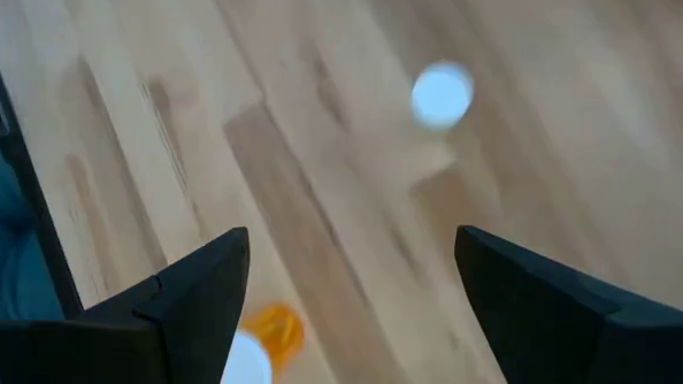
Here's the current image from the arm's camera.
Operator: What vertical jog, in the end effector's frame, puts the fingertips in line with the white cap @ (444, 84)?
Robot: 35mm up.
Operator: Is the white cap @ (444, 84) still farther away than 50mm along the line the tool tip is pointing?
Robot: Yes.
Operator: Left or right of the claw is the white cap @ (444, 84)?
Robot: Right.
